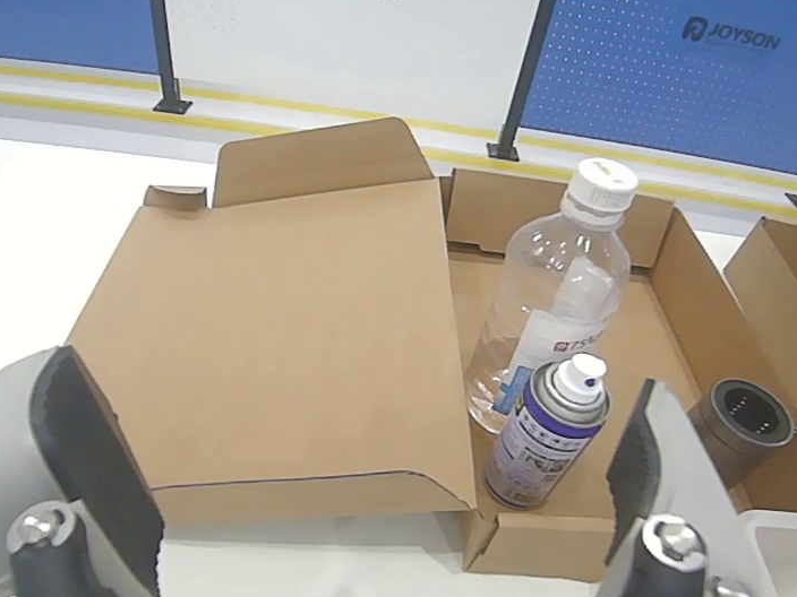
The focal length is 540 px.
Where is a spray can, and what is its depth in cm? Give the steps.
Location: (559, 415)
Opposite edges: (514, 411), (584, 448)
Size in the image = sqrt((584 - 514)**2 + (448 - 411)**2) = 79 px
Real size ~ 3.9 cm
Depth = focal length * real size / size in the image = 540 * 3.9 / 79 = 26.7 cm
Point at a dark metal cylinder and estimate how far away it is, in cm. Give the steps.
Location: (740, 423)
Opposite edges: (709, 390), (765, 457)
Size in the image = sqrt((765 - 709)**2 + (457 - 390)**2) = 87 px
Real size ~ 4.8 cm
Depth = focal length * real size / size in the image = 540 * 4.8 / 87 = 29.8 cm
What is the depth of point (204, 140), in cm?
214.6
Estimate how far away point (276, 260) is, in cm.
41.9
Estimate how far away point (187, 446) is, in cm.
30.9
